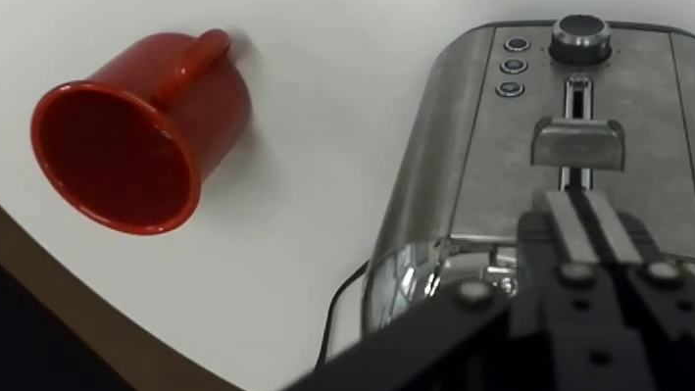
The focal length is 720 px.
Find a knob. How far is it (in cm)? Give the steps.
Location: (580, 39)
Opposite edges: (551, 40), (610, 40)
Span in the image = 610 - 551 = 59 px
True span ~ 2.5 cm
Distance from the camera = focal length * true span / span in the image = 720 * 2.5 / 59 = 30.5 cm
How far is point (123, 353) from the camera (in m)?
0.889
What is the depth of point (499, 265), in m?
0.235
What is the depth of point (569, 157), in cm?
26.7
